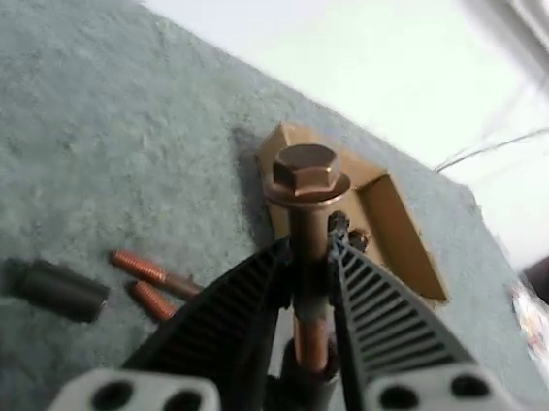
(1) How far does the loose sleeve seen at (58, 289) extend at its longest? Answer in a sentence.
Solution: At its longest, the loose sleeve seen at (58, 289) measures roughly 3.4 centimetres.
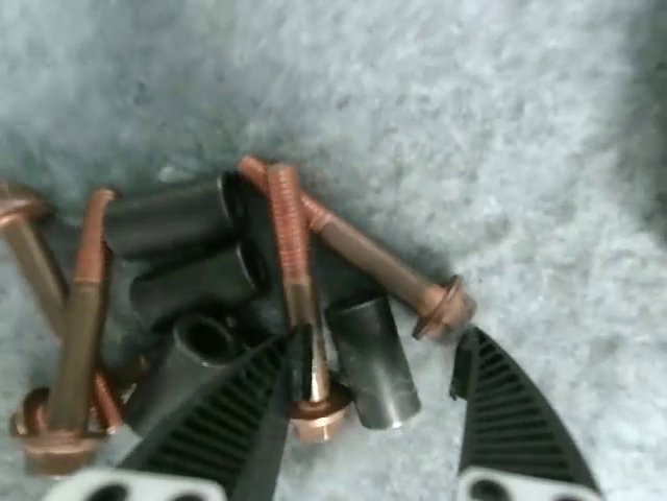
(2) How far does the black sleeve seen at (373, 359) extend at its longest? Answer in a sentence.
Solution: At its longest, the black sleeve seen at (373, 359) measures roughly 3.6 centimetres.
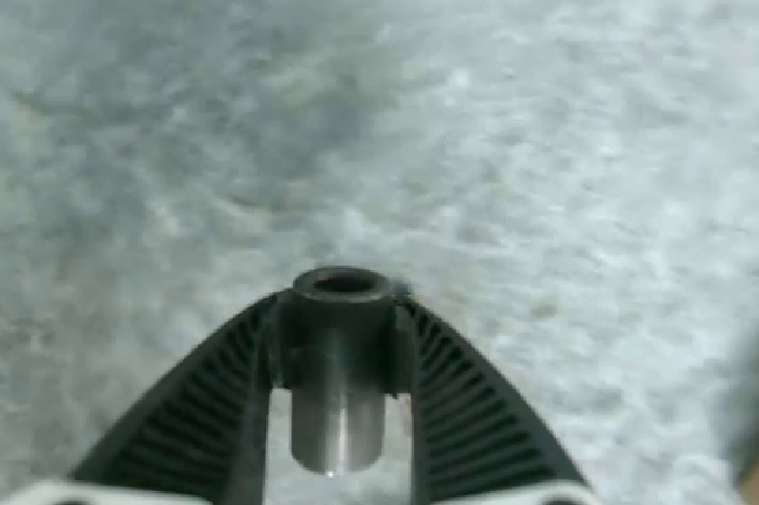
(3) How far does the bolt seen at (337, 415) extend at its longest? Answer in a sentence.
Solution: At its longest, the bolt seen at (337, 415) measures roughly 4.0 centimetres.
